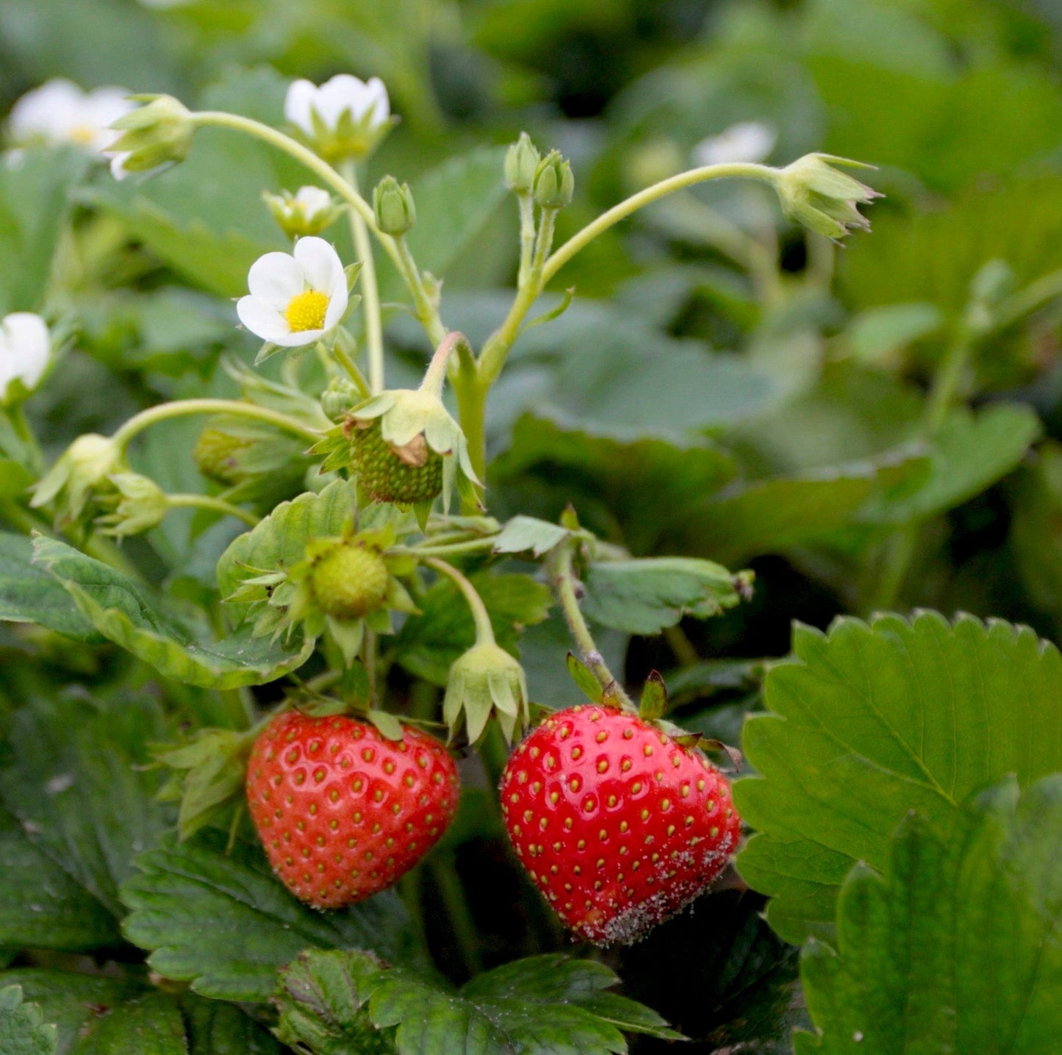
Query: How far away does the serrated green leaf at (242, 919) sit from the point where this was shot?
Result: From the viewpoint of this photo, the serrated green leaf at (242, 919) is 24.4 cm away.
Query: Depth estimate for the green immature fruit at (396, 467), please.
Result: Measured from the camera, the green immature fruit at (396, 467) is 22.5 cm away.
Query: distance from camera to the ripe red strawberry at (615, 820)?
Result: By my estimate, the ripe red strawberry at (615, 820) is 23.3 cm from the camera.
